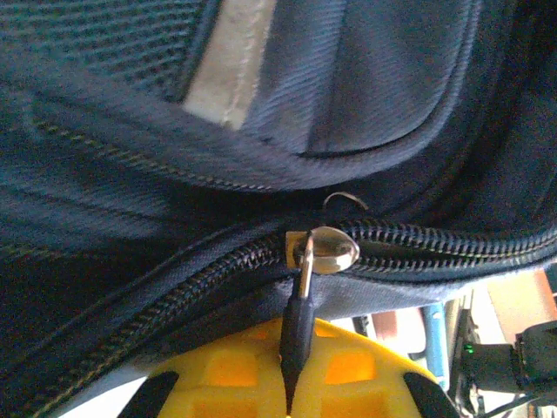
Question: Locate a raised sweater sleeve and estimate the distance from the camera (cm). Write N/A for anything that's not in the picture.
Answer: N/A

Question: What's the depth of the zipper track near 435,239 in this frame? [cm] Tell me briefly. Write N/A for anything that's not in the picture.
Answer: Approximately 8.4 cm.

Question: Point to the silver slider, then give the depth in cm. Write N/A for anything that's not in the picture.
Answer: 328,249, 7.4 cm

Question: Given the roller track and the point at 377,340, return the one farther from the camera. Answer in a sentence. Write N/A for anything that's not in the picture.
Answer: N/A

